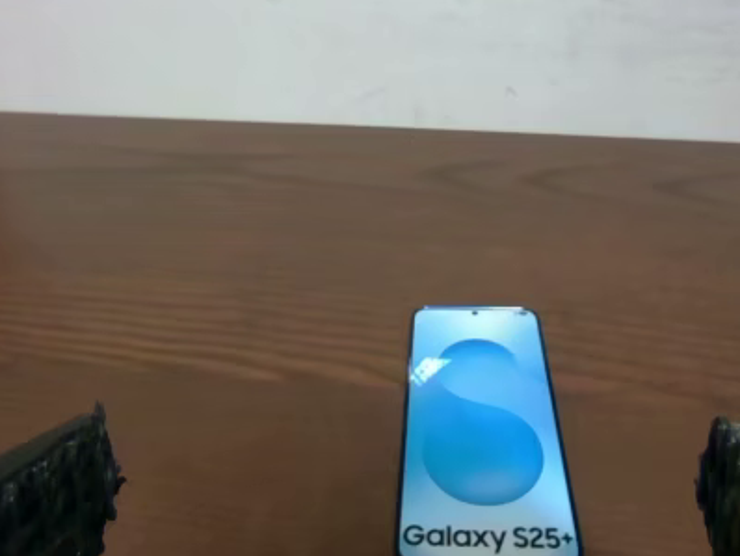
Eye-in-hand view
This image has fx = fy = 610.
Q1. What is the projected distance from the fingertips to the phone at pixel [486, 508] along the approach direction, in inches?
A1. 4.2 in

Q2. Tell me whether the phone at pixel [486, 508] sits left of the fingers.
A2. No

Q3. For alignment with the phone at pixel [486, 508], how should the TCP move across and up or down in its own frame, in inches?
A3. 1.1 in to the right, 5.5 in down

